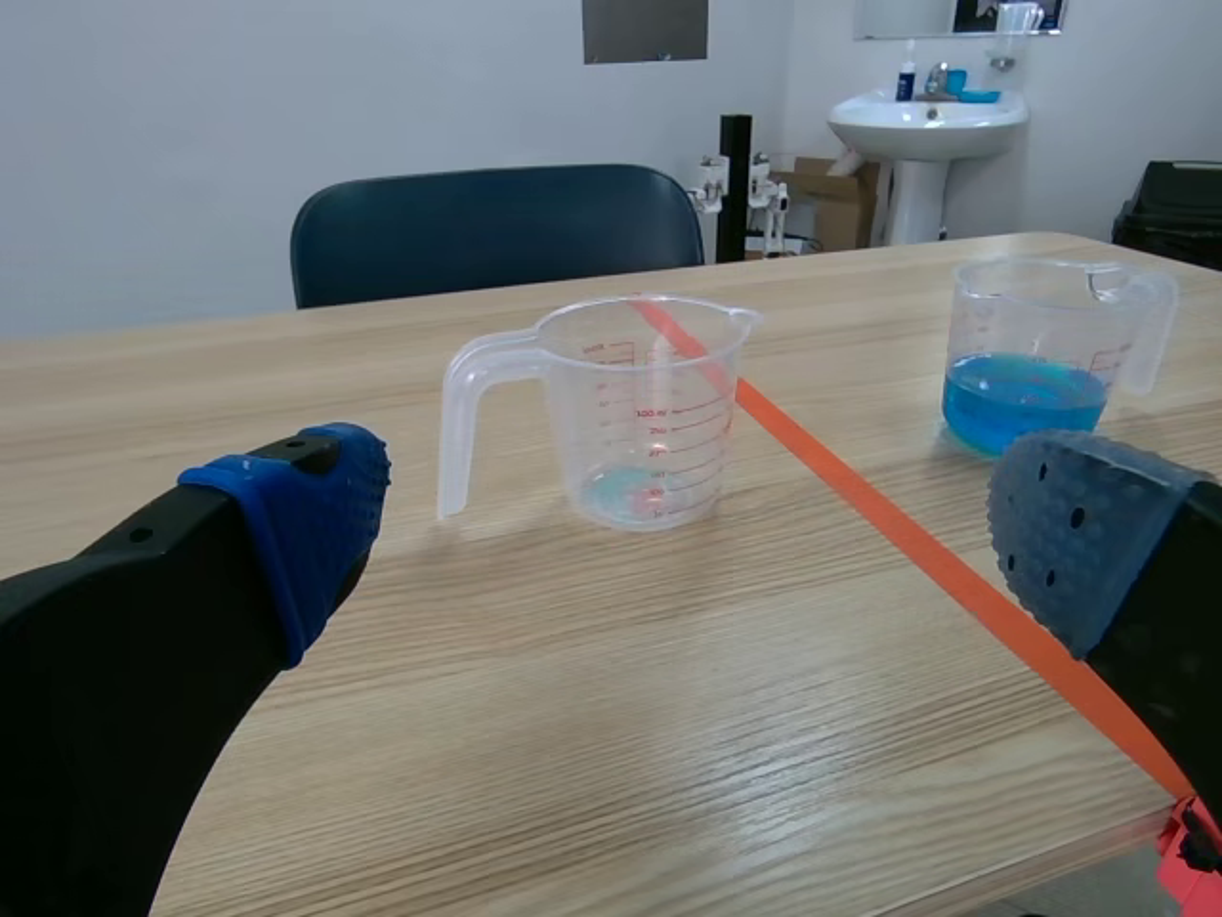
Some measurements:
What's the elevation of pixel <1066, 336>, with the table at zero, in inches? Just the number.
2.7
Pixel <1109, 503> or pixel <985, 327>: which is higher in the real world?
pixel <1109, 503>
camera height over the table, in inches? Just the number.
7.6
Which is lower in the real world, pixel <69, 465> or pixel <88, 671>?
pixel <69, 465>
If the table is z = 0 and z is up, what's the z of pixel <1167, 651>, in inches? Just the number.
5.0
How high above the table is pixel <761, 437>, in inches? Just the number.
0.0
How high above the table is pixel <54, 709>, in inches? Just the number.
5.7
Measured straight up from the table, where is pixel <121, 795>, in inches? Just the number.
5.2
